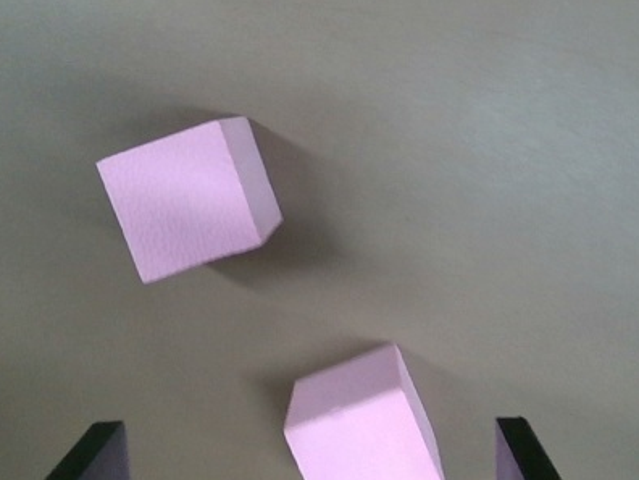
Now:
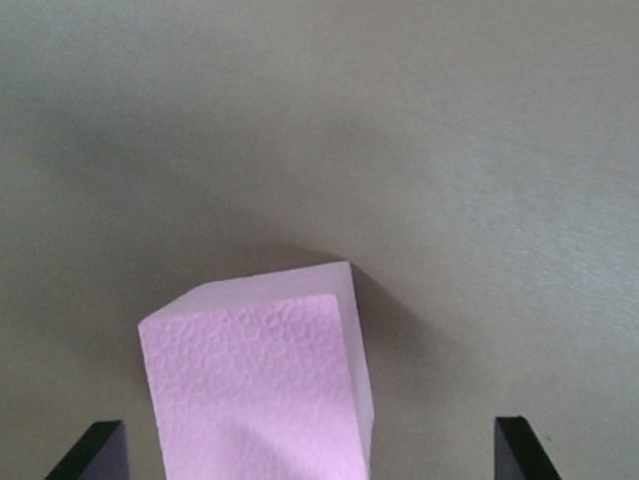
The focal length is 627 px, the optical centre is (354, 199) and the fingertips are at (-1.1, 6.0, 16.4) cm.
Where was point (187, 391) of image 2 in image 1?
[136, 200]
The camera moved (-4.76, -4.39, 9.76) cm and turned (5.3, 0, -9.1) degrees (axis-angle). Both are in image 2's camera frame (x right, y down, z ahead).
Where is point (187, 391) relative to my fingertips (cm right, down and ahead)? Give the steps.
Same point in image 1: (136, 200)
Lens distortion: small
With the camera's turn undone = (136, 200) rotated by (-5.3, 0, 9.1) degrees = (134, 223)
Shift in y = 223 - 391 = -168 px
Pixels from centre = 223 - 199 = 24 px
Depth = (focal length * move down - pixels from centre * move ahead) / shift = (627 * (-4.39) - 24 * 9.76) / (-168) = (-2752.53 - 234.24) / (-168) = -2986.77 / (-168) = 17.8 cm
Right of the camera = (x - centre x) * depth / focal length = (187 - 354) * 17.8 / 627 = -4.7 cm
Down from the camera = (y - centre y) * depth / focal length = (391 - 199) * 17.8 / 627 = 5.5 cm
Offset = (right, down, depth) - fingertips = (-4.7, 5.5, 17.8) - (-1.1, 6.0, 16.4) = (-3.6, -0.5, 1.4) cm
Between the fingers? maybe
